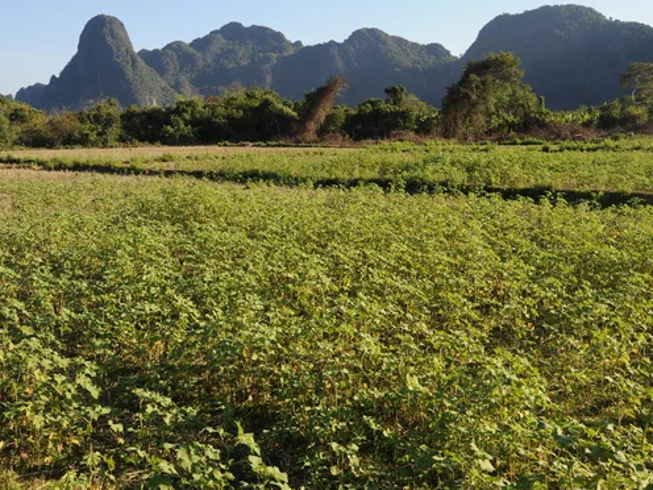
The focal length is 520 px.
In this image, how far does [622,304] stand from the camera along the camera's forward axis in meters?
5.84

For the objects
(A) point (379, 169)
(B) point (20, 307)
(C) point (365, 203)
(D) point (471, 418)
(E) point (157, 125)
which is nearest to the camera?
(D) point (471, 418)

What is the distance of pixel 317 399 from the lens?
438cm

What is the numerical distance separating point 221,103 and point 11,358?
159 feet

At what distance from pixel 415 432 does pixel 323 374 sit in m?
0.87

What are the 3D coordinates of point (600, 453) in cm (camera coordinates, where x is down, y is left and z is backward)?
(120, -158, -301)

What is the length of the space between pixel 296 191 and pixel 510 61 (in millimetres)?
30139

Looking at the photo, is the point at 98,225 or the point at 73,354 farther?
the point at 98,225

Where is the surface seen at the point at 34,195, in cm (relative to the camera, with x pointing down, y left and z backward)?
(-155, 912, -1610)

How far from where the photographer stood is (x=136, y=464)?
12.9ft

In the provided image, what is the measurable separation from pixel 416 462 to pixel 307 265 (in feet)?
11.9

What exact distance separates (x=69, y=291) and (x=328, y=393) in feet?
13.1

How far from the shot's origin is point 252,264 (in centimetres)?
731

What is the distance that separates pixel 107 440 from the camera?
4.68m

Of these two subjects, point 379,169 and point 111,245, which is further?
point 379,169

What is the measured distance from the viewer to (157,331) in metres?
5.72

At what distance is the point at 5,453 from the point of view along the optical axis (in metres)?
4.41

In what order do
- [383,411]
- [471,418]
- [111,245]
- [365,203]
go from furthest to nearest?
[365,203]
[111,245]
[383,411]
[471,418]

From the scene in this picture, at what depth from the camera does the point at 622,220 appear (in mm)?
11013

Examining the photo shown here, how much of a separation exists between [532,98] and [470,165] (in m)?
25.5

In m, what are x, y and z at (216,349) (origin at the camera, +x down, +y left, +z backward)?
(0.95, 1.00, -4.72)

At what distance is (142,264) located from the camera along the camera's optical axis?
305 inches

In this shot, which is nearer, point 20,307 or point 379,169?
point 20,307
